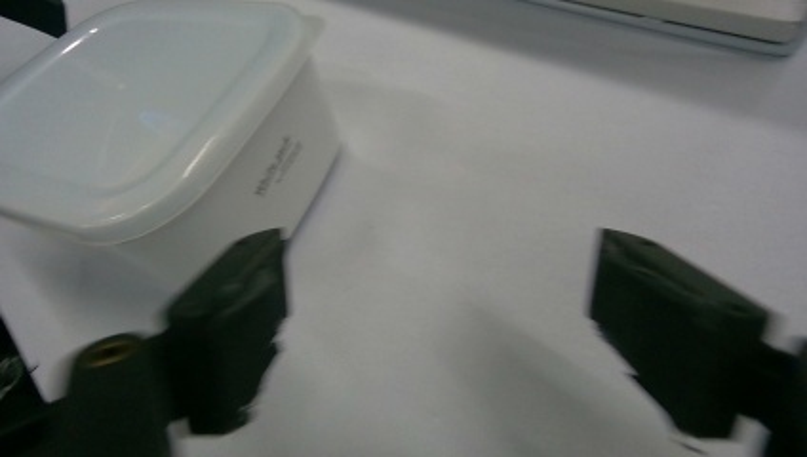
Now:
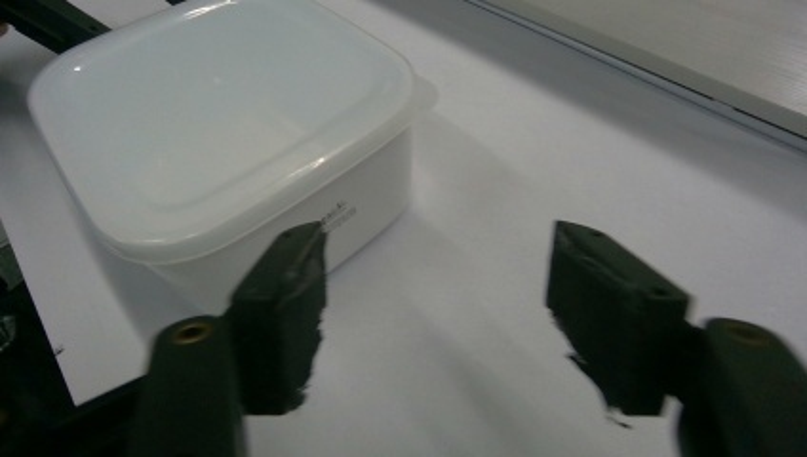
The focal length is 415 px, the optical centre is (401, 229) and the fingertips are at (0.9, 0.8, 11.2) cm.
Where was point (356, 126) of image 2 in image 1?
[261, 79]
